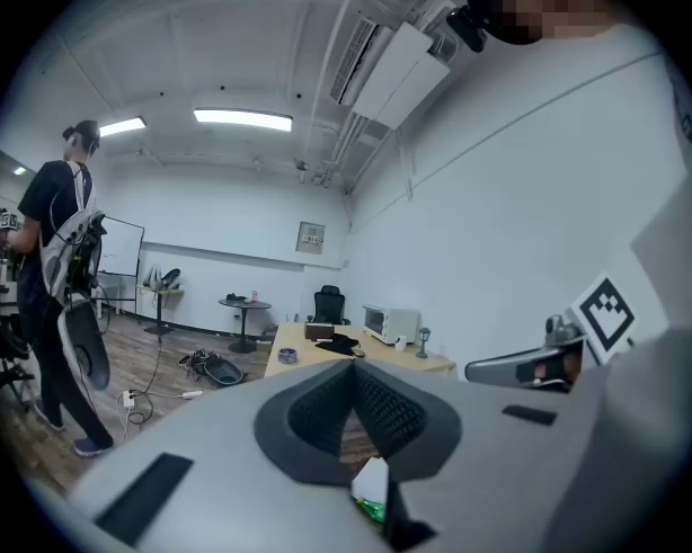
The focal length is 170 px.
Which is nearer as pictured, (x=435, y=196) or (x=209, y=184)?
(x=435, y=196)

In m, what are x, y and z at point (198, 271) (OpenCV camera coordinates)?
(-2.569, -0.066, 2.431)

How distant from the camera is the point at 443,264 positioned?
41.59 inches

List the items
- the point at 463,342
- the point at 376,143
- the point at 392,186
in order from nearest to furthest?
the point at 463,342 → the point at 392,186 → the point at 376,143

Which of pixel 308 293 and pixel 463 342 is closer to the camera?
pixel 463 342

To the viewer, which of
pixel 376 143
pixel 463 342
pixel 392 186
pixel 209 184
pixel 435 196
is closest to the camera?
pixel 463 342

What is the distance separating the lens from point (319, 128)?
195.3 cm

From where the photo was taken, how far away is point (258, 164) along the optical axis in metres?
2.281

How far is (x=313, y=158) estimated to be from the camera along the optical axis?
250.2 cm

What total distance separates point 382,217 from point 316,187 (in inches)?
69.80

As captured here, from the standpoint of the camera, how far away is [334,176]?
2784 mm

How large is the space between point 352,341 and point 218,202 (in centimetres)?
320.1

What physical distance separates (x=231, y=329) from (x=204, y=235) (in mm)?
1692

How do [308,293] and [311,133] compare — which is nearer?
[311,133]

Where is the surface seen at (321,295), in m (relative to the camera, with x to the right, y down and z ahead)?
(-0.407, 0.323, 2.818)

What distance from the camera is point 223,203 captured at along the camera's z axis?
2.484 m

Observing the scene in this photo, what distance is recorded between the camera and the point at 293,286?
9.610 ft

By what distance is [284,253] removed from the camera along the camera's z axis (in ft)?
9.264

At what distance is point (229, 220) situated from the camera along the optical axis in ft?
8.286

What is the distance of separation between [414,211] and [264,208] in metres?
2.521

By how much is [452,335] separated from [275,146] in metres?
3.419

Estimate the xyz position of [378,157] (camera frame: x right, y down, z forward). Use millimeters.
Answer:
(481, -1804, 2212)

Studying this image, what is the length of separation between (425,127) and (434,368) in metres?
2.054
